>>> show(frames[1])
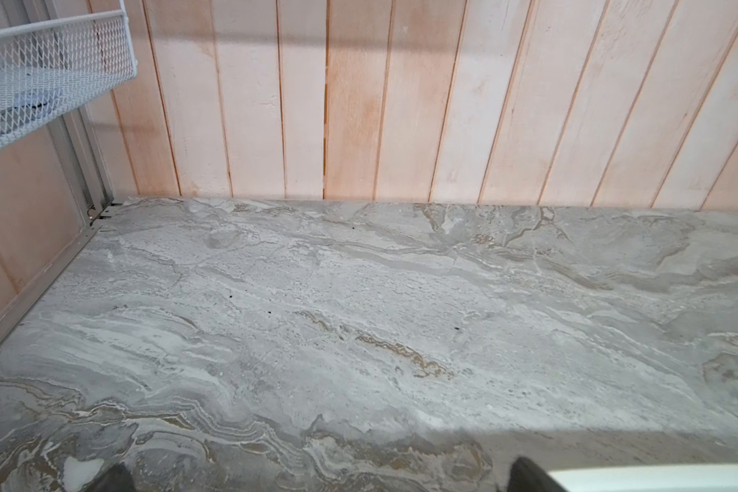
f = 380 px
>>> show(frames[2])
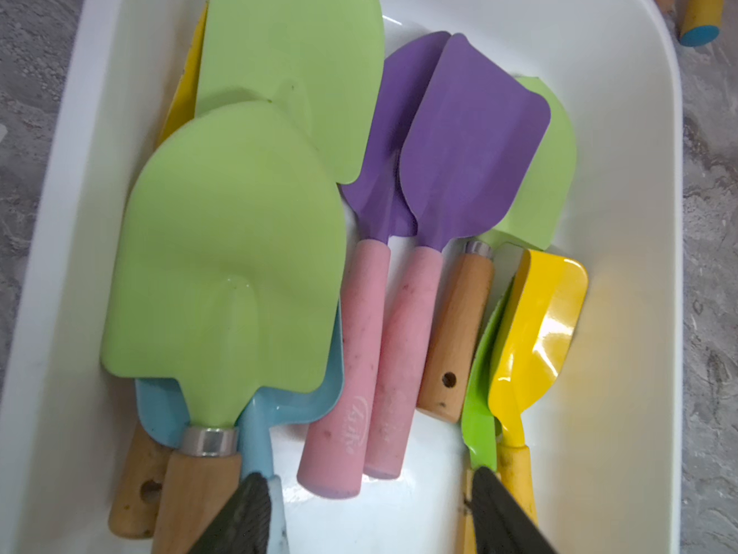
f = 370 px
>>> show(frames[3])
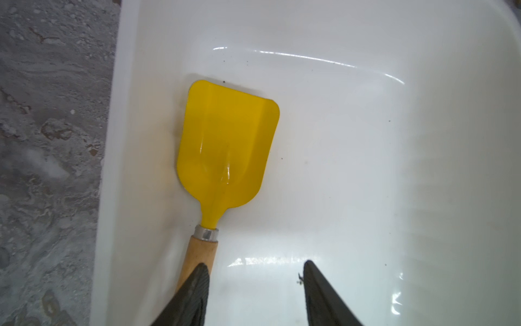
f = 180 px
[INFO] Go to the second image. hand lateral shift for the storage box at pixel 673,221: right 14.7 centimetres
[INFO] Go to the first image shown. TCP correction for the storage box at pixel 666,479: right 12.5 centimetres; down 3.8 centimetres
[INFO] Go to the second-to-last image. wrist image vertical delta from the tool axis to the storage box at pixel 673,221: up 2.7 centimetres
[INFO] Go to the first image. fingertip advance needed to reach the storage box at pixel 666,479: 2.6 centimetres
